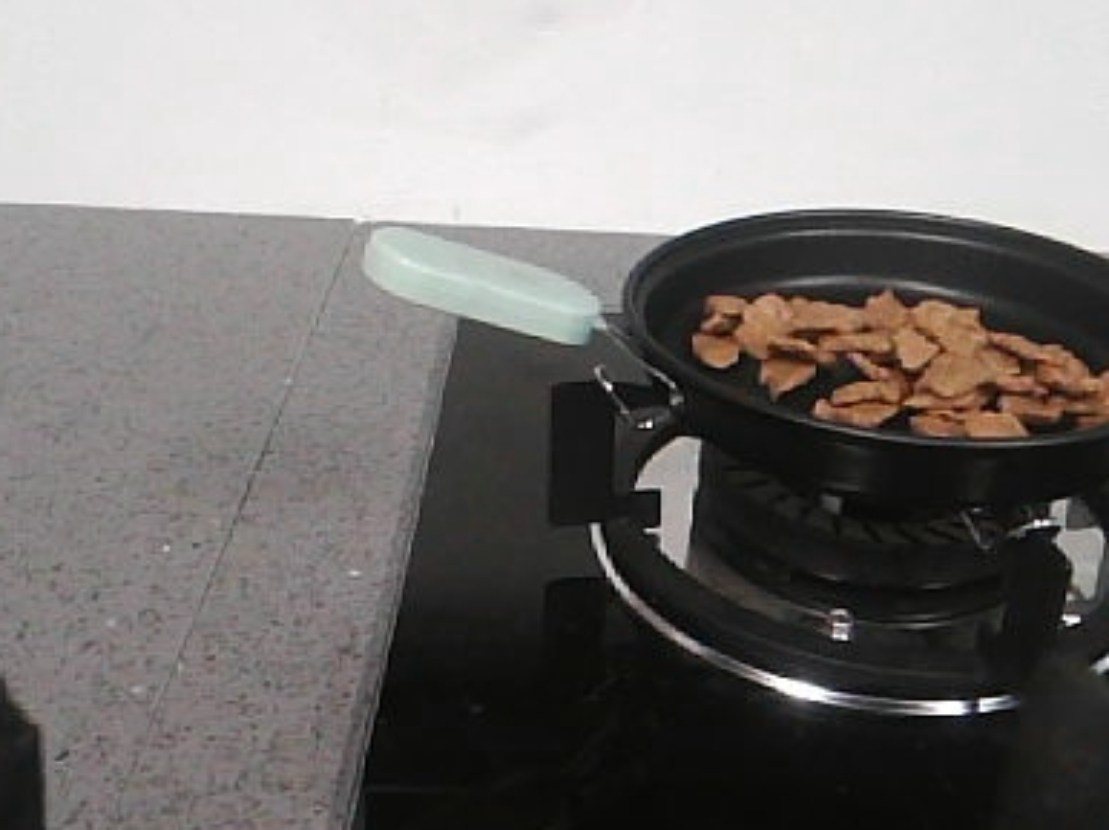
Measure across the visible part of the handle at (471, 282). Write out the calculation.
True span ≈ 6.4 cm
Edge pixels: (366, 252), (601, 321)
Span in pixels = √((601 - 366)² + (321 - 252)²) = 245 px
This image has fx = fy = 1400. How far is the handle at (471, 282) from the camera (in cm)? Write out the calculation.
Depth = focal length × true span / span in pixels = 1400 × 6.4 / 245 = 36.6 cm
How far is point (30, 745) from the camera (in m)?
0.10
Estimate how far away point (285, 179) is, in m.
0.69
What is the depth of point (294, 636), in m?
0.42
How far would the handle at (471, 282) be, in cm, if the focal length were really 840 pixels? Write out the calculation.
Depth = focal length × true span / span in pixels = 840 × 6.4 / 245 = 21.9 cm
